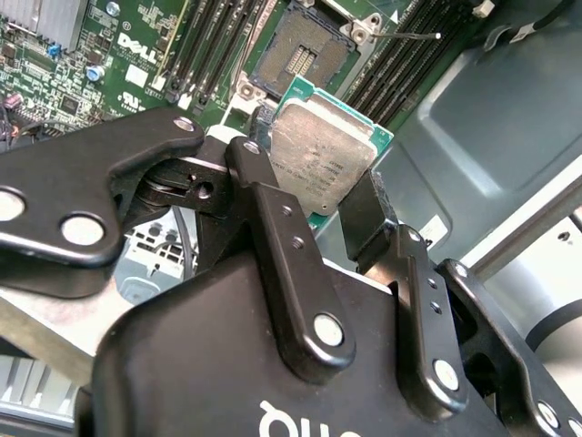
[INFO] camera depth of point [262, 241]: 8.1 cm.
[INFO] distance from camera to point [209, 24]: 23.4 cm.
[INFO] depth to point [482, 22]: 23.9 cm.
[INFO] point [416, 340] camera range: 7.7 cm.
